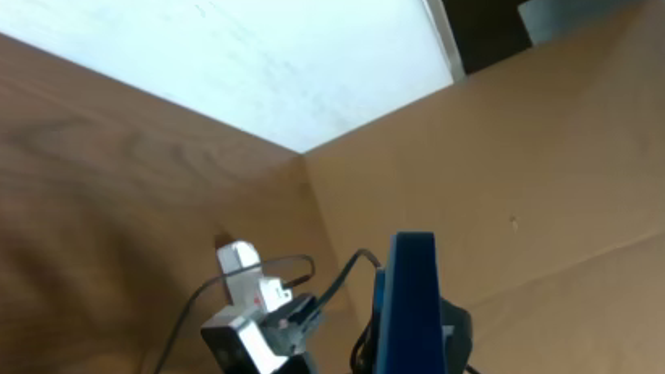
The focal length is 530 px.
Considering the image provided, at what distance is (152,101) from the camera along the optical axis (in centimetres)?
70.8

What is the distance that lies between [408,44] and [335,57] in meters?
0.118

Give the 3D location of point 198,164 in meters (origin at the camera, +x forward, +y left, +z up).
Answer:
(0.743, 0.178, 0.029)

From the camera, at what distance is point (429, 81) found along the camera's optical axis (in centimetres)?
97.7

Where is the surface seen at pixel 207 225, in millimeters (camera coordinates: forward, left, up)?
(701, 157, -51)

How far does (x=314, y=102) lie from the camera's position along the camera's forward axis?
2.944ft

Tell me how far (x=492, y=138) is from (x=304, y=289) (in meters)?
0.441

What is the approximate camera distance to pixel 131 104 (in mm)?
660

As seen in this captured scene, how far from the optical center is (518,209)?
93.3cm

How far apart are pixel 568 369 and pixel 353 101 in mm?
611

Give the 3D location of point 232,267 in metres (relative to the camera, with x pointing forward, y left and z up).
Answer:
(0.680, 0.123, -0.103)

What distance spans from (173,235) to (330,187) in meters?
0.497

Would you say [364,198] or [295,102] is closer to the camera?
[295,102]

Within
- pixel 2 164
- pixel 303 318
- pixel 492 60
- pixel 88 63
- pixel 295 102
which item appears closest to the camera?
pixel 303 318

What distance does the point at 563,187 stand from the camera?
904 mm

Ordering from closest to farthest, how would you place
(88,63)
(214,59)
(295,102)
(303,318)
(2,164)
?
(303,318) < (2,164) < (88,63) < (214,59) < (295,102)

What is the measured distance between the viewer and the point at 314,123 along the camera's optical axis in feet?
3.239

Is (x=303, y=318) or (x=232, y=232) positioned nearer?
(x=303, y=318)

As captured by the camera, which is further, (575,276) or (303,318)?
(575,276)

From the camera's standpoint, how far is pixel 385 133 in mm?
1053

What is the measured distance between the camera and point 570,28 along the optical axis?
92.8 cm

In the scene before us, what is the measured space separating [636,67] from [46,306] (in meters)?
0.924

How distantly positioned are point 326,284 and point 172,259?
41.8cm
